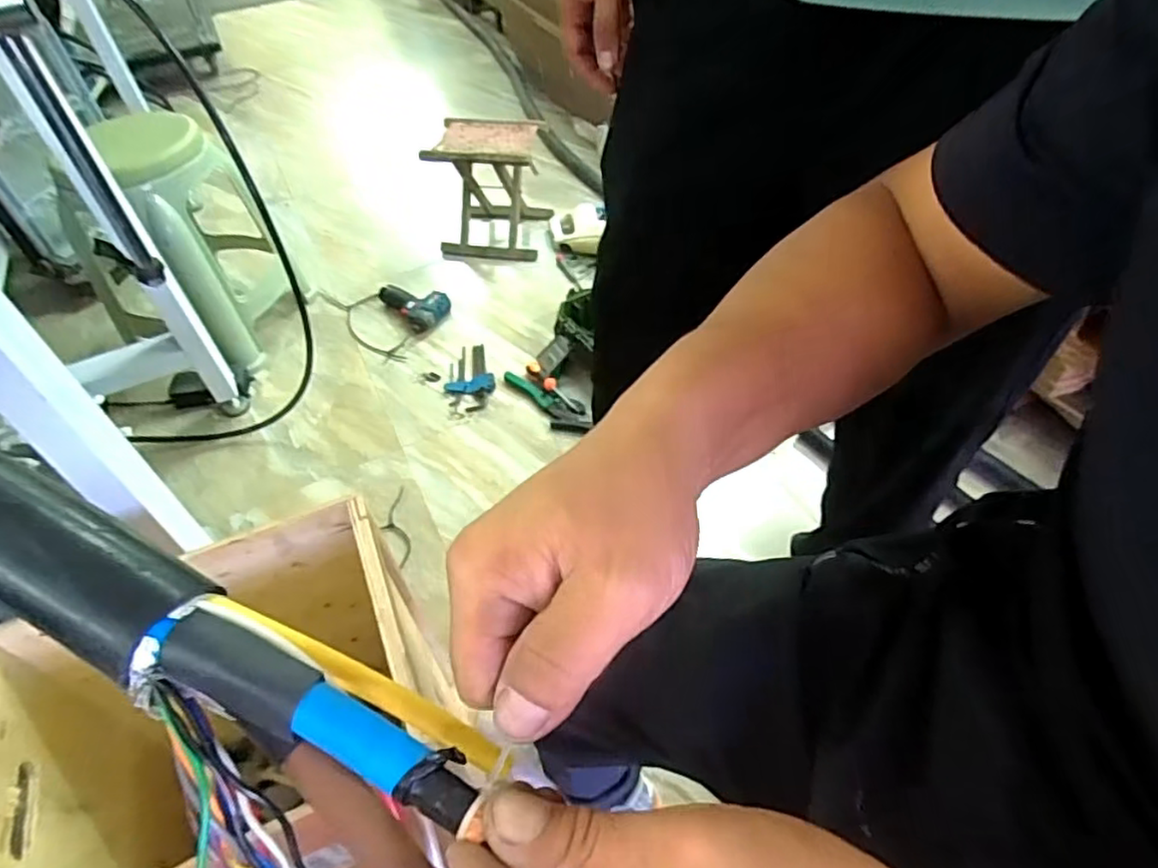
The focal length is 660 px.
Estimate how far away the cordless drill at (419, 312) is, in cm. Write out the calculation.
Opposite edges: (379, 299), (451, 308)
True span ≈ 18.0 cm
Apparent span = √((451 − 379)² + (308 − 299)²) = 73 px
Depth = focal length × true span / apparent span = 660 × 18.0 / 73 = 162.7 cm
